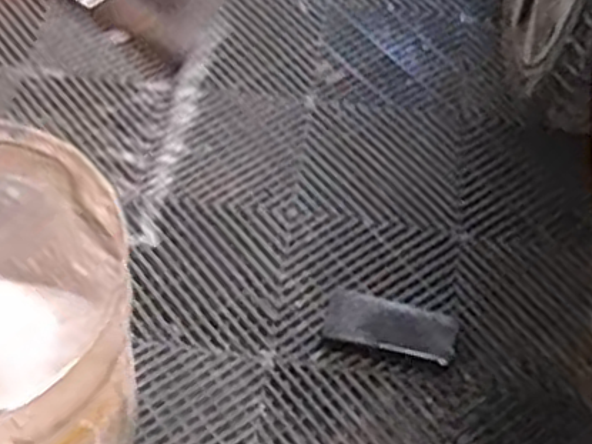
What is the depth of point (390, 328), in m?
1.056
